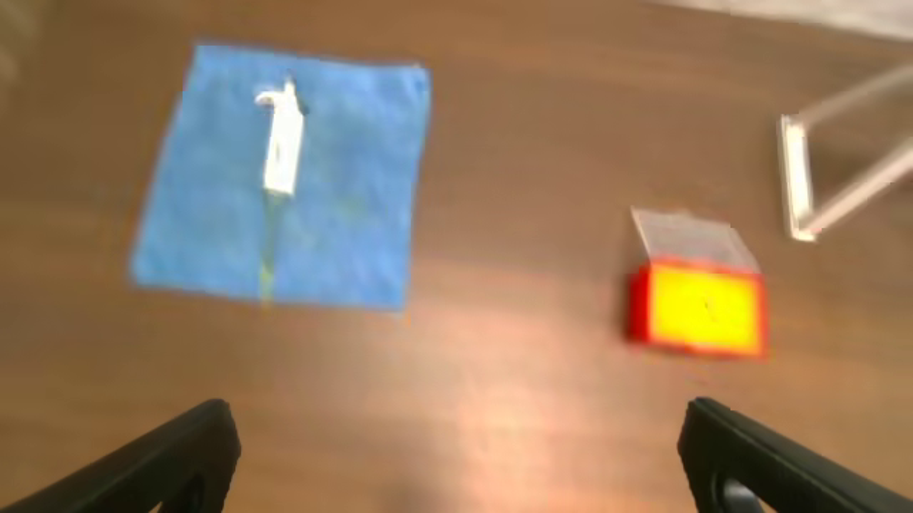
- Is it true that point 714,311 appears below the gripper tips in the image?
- No.
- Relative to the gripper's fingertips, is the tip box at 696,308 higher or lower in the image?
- The tip box at 696,308 is higher in the image.
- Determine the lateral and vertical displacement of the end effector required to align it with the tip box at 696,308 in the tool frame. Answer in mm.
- Shift 230 mm to the right and 179 mm down.
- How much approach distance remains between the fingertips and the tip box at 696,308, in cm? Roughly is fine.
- 34 cm or so.
